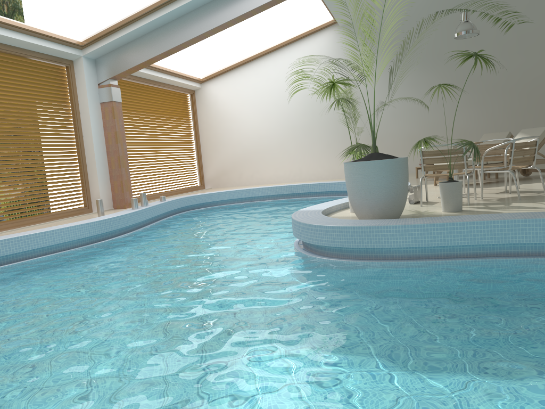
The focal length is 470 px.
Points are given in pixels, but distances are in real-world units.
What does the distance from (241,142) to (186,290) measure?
414 inches

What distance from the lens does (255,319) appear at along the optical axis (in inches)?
120

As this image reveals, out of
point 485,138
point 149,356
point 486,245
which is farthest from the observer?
point 485,138

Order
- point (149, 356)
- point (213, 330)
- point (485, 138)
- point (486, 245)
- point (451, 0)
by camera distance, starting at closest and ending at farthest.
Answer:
point (149, 356) < point (213, 330) < point (486, 245) < point (485, 138) < point (451, 0)

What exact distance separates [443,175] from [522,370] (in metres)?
4.07

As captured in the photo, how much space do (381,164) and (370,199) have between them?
365mm

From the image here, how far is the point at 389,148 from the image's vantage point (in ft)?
42.3

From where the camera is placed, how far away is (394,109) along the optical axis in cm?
1272

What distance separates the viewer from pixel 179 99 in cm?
1387

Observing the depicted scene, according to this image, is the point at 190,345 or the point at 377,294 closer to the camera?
the point at 190,345

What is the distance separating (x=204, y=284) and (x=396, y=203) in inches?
81.5

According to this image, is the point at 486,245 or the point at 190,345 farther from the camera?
the point at 486,245

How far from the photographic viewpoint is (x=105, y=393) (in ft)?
7.22

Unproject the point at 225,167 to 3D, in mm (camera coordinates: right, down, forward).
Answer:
(-1414, -1123, 14332)

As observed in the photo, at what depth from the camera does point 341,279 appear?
12.4 feet

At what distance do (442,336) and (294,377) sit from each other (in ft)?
2.83

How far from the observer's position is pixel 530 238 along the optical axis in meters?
3.87

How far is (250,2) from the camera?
27.8 ft

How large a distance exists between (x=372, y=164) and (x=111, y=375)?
313 cm

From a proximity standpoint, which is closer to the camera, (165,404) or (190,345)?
(165,404)

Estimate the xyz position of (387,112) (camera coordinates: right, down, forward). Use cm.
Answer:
(312, -249, 1278)

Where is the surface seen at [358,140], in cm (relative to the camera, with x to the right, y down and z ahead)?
(239, -177, 1310)

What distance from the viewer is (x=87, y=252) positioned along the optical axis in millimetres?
6293
